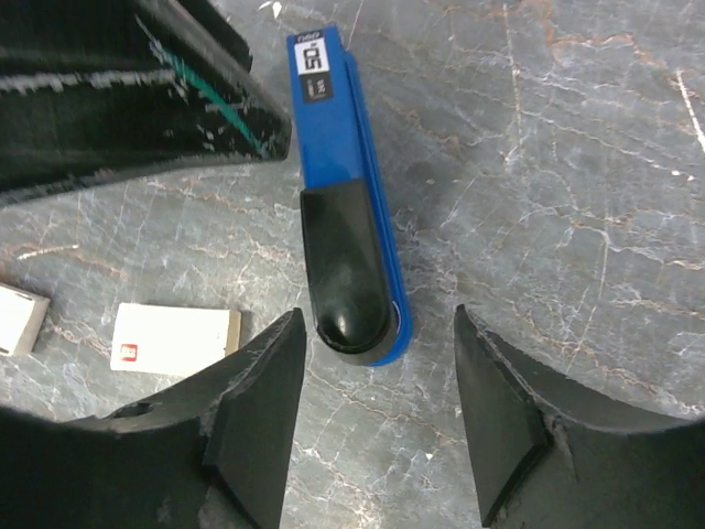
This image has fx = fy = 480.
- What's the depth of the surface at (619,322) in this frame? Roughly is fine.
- Maybe 209 millimeters.
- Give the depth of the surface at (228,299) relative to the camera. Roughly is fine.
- Roughly 238 millimeters from the viewpoint.
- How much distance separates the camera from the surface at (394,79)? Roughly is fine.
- Its depth is about 236 millimeters.
